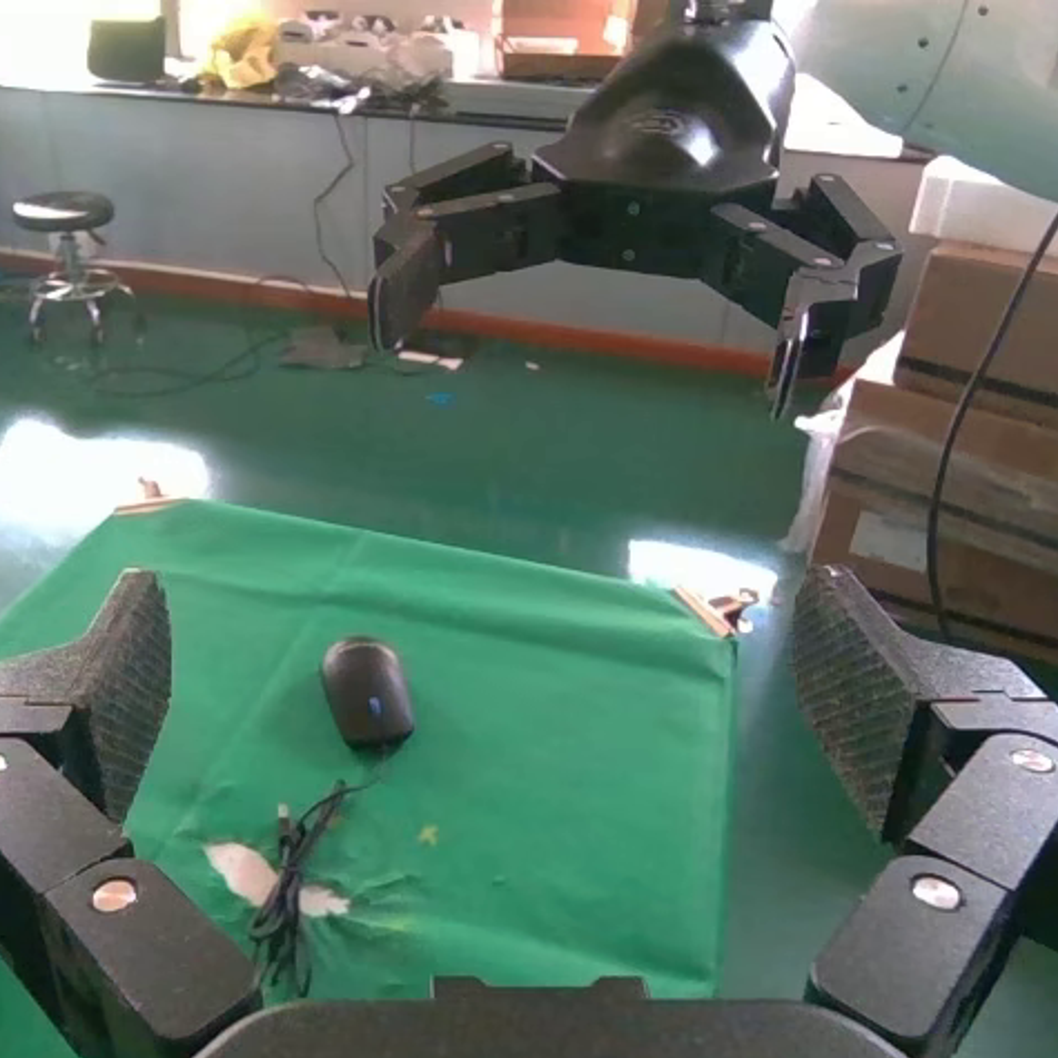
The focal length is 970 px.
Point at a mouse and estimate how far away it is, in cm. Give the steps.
Pixel: (366, 689)
Edges: (349, 637), (388, 754)
Size in the image = sqrt((388 - 349)**2 + (754 - 637)**2) = 123 px
True size ~ 8.9 cm
Distance from the camera = focal length * true size / size in the image = 970 * 8.9 / 123 = 70.2 cm
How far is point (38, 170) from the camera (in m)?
3.566
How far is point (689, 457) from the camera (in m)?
2.748
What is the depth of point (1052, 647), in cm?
190.0
